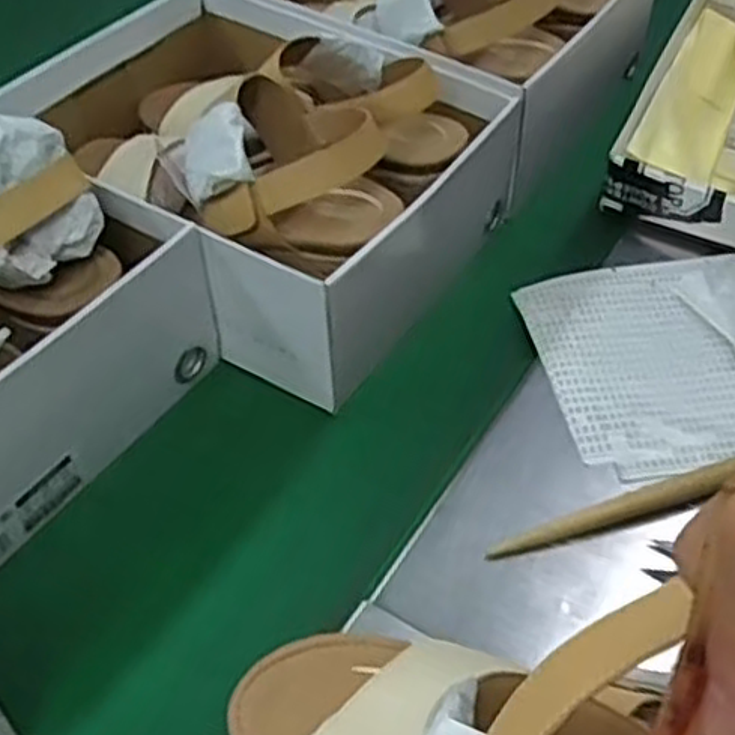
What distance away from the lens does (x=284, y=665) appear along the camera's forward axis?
0.406 meters

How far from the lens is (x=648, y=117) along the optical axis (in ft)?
2.361

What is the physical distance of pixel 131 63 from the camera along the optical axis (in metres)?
0.709

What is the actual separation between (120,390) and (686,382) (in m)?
0.330

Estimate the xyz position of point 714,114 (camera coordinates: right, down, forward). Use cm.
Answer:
(27.6, -20.1, 75.0)

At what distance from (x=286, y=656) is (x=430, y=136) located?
363mm

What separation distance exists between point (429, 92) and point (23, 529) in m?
0.334

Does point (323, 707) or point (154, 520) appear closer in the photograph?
point (323, 707)

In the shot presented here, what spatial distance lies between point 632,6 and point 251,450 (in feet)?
1.607

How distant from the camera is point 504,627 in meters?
0.470

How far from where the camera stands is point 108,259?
21.62 inches

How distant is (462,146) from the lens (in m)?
0.614

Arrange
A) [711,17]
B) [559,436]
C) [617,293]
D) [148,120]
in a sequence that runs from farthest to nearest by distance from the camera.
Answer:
[711,17], [148,120], [617,293], [559,436]

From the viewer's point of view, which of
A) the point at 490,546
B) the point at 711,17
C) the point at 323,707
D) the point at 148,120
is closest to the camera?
the point at 323,707

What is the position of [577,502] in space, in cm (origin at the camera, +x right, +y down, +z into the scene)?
(11.5, 7.4, 51.7)

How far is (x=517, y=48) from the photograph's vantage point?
69.9 cm

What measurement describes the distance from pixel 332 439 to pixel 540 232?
228 millimetres

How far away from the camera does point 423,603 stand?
1.564 feet

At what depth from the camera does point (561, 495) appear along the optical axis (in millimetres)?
523

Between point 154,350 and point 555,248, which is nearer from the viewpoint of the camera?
point 154,350

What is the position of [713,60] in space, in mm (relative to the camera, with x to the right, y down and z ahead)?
(291, -258, 794)

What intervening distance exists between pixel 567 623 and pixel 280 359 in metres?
0.224

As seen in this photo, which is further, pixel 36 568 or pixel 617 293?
pixel 617 293
